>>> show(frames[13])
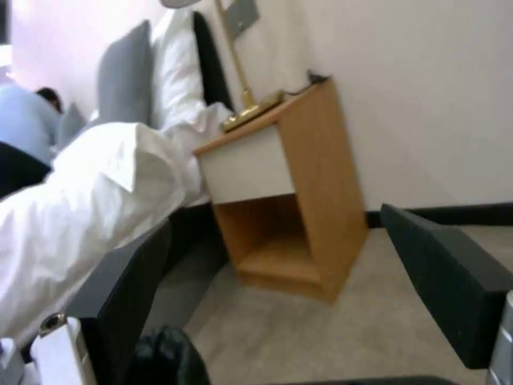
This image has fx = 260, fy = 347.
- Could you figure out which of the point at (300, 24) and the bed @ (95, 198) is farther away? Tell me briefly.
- Looks like the point at (300, 24).
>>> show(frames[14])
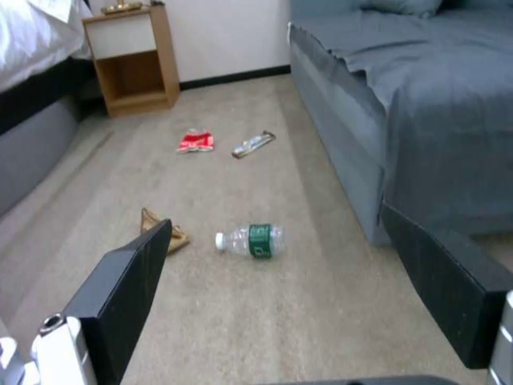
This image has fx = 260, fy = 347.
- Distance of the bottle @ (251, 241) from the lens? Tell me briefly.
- It's 64.8 centimetres away.
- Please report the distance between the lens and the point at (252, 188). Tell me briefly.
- 91.1 centimetres from the camera.
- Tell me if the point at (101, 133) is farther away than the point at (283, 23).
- no
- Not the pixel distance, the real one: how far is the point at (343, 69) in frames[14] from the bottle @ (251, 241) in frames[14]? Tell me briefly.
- My estimate is 40.6 centimetres.
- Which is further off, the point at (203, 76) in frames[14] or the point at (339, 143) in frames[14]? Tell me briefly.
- The point at (203, 76) in frames[14].
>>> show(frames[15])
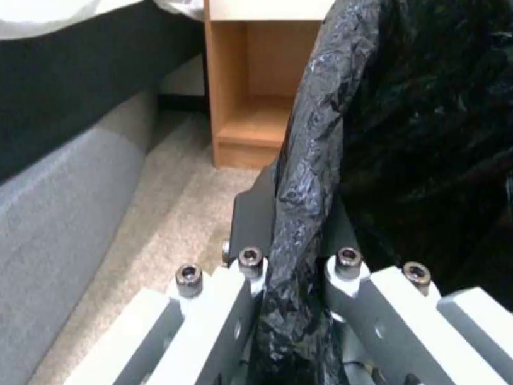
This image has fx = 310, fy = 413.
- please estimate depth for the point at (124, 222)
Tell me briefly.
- Maybe 63.6 centimetres.
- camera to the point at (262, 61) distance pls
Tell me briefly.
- That's 98.0 centimetres.
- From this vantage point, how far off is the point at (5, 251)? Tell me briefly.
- About 35.2 centimetres from the camera.
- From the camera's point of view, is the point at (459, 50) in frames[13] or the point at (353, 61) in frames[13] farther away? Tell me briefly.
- The point at (353, 61) in frames[13] is deeper.
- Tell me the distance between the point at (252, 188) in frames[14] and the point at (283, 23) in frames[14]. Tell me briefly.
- 125.8 centimetres
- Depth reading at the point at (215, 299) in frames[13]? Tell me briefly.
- The depth is 102.7 centimetres.
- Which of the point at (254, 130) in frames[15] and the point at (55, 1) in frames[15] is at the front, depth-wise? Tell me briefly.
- The point at (55, 1) in frames[15].
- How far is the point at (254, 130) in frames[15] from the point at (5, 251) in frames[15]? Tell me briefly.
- Straight line: 54.8 centimetres.
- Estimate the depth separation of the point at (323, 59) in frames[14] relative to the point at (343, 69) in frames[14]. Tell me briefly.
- by 15.4 centimetres
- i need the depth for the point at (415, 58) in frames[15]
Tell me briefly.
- It's 16.5 centimetres away.
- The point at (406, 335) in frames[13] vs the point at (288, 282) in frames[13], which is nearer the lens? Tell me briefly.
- That's the point at (406, 335) in frames[13].
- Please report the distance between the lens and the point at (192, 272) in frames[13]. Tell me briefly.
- Roughly 105.7 centimetres.
